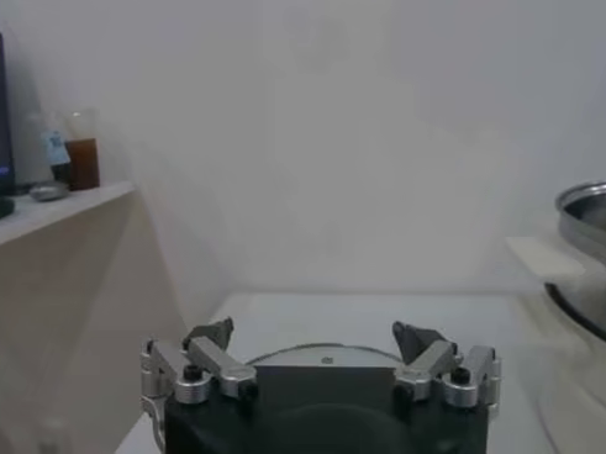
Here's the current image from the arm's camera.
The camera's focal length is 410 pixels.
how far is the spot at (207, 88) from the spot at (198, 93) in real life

The Euclidean distance from the spot at (198, 93) to the spot at (207, 88) measures 18 millimetres.

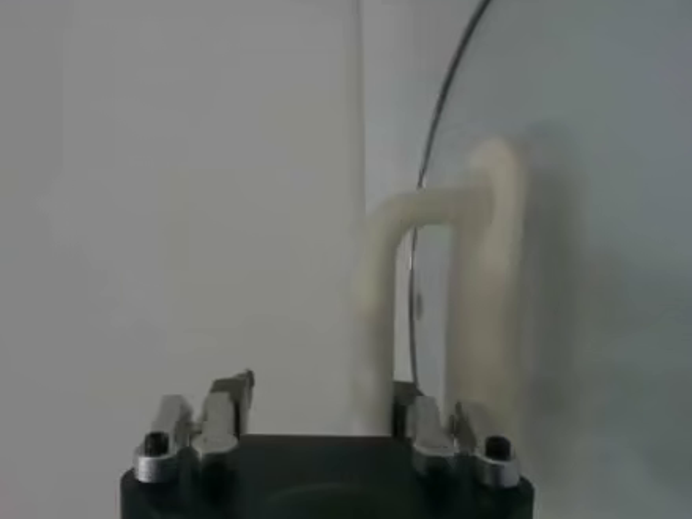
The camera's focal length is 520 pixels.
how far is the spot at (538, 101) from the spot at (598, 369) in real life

The Euclidean distance from the spot at (598, 369) to the spot at (538, 101) measures 98 millimetres.

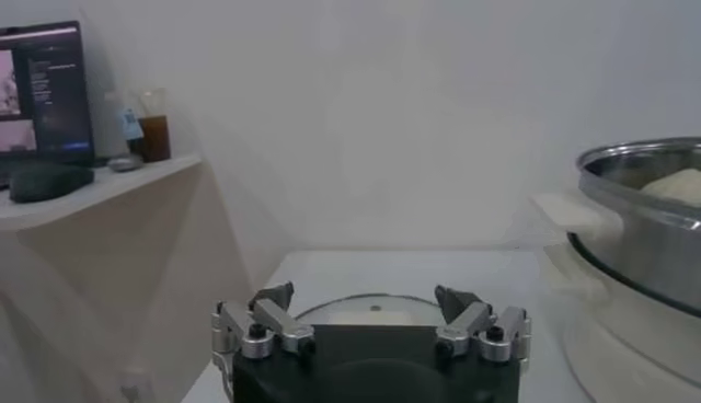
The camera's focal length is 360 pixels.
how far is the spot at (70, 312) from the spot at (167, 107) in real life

The Euclidean distance from the spot at (167, 107) to the spot at (70, 312) measures 619 millimetres.

